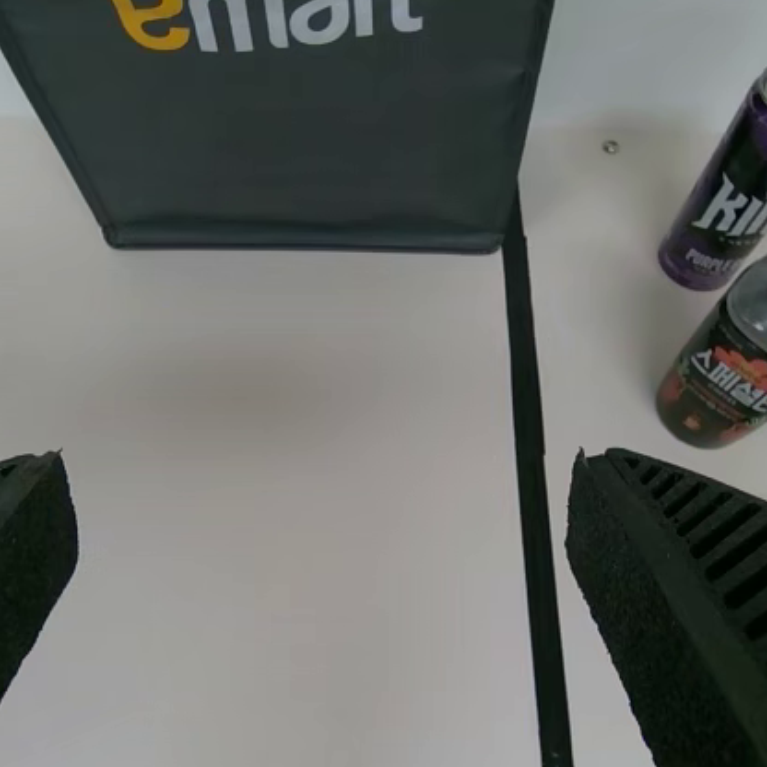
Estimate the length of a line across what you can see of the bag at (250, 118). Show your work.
True span ≈ 28.5 cm
Endpoints: (41, 118), (528, 118)
Apparent span = 528 − 41 = 487 px
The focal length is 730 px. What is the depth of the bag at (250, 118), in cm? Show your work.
Distance from the camera = focal length × true span ÷ apparent span = 730 × 28.5 ÷ 487 = 42.7 cm
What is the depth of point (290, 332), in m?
0.50
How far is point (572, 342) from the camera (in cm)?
50.6
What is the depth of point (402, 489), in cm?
45.8
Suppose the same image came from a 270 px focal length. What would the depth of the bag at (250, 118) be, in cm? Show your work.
Distance from the camera = focal length × true span ÷ apparent span = 270 × 28.5 ÷ 487 = 15.8 cm
